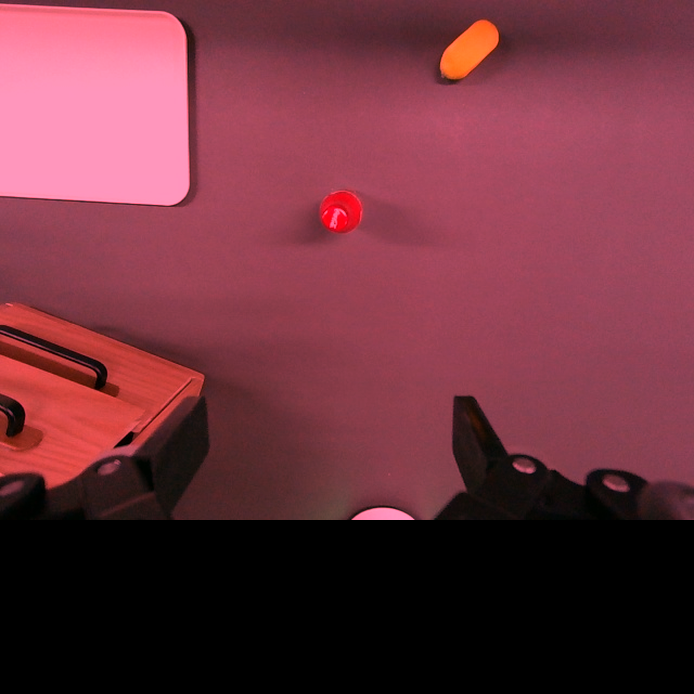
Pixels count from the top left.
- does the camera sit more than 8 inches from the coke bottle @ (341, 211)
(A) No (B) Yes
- B
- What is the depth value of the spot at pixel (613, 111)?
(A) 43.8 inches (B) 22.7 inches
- B
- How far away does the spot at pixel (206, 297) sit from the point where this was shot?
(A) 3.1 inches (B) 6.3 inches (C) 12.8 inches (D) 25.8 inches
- D
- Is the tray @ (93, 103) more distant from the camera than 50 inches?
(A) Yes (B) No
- B
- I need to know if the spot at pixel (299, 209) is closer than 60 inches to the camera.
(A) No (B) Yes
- B
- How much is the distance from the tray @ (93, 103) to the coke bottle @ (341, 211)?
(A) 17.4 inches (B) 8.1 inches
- A
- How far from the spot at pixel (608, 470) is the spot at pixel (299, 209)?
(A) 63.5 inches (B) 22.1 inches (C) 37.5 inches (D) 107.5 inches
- B
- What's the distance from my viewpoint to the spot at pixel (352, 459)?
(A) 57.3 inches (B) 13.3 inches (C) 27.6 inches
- C
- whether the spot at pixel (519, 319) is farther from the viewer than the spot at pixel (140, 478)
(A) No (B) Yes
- B
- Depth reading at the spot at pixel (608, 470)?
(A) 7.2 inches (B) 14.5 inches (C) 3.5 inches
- C
